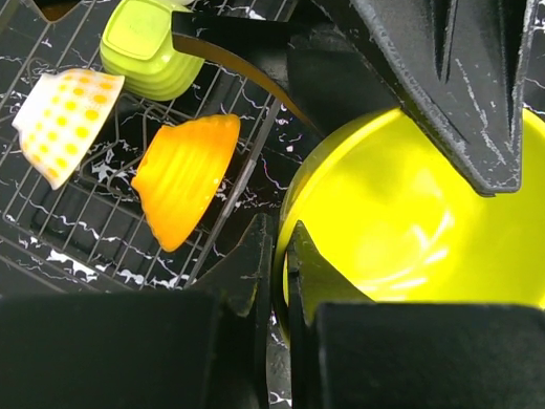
Of the two, the yellow bowl at (429,233) and the orange bowl at (184,180), which is closest to the camera?
Options: the yellow bowl | the orange bowl
the yellow bowl
What's the overall length of the cream chequered bowl at (65,122)?
Options: 95 mm | 188 mm
95 mm
Does the cream chequered bowl at (65,122) have a width larger than 100 mm?
Options: Yes | No
No
Guess how far the lime green bowl at (152,45) is from the lens.
Options: 375 mm | 218 mm
375 mm
How long is the orange bowl at (184,180) from one end to the other?
Options: 60 mm | 101 mm | 169 mm | 285 mm
101 mm
Of the dish rack and the cream chequered bowl at (65,122), which sits deeper in the scene?
Options: the cream chequered bowl | the dish rack
the dish rack
